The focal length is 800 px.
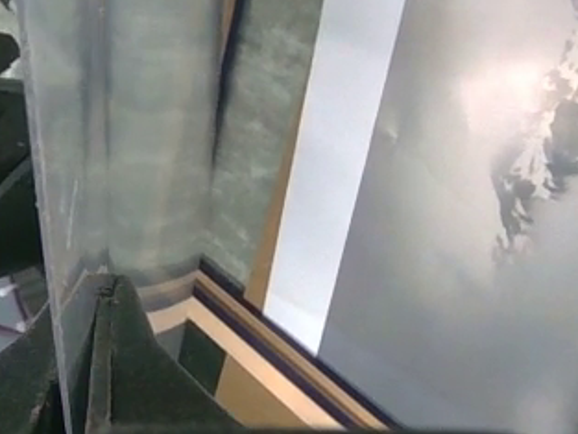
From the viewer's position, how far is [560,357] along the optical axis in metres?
0.337

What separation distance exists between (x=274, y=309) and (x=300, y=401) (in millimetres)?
49

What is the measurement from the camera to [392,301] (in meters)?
0.383

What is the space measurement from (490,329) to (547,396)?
32 mm

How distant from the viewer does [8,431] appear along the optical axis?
7.2 cm

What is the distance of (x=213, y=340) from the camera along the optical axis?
478mm

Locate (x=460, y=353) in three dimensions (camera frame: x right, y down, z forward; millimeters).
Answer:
(71, 58, 366)

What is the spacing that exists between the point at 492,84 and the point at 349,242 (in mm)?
104

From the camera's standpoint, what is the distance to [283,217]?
41.3 cm

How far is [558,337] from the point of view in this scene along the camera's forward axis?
0.335 metres

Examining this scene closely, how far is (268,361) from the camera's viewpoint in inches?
17.25

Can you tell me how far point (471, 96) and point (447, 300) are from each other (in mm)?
89

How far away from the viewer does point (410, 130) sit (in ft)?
1.152

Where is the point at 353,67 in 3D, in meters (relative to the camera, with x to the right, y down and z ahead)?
(0.026, -0.066, 0.361)

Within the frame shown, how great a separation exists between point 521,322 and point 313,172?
0.371 feet

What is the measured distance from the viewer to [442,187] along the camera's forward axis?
349 millimetres

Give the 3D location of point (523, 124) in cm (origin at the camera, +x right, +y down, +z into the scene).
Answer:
(8.5, -3.5, 31.9)
